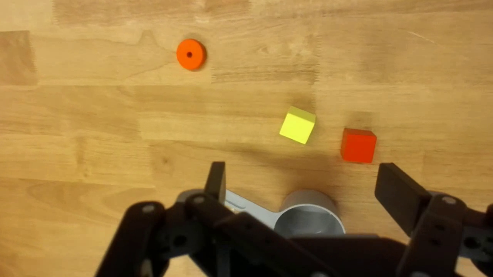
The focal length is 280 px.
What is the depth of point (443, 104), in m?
0.323
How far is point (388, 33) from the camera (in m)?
0.315
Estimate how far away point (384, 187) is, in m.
0.151
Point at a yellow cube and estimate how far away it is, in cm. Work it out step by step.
Position in the image: (298, 124)
Opposite edges: (292, 139), (304, 110)
Apparent span = sqrt((304 - 292)**2 + (139 - 110)**2) = 31 px
Real span ~ 3.9 cm
Distance = focal length * real span / apparent span = 280 * 3.9 / 31 = 35.2 cm
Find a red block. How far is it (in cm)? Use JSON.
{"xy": [358, 139], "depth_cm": 32.1}
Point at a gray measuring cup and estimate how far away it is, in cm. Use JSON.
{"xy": [305, 217], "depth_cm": 38.6}
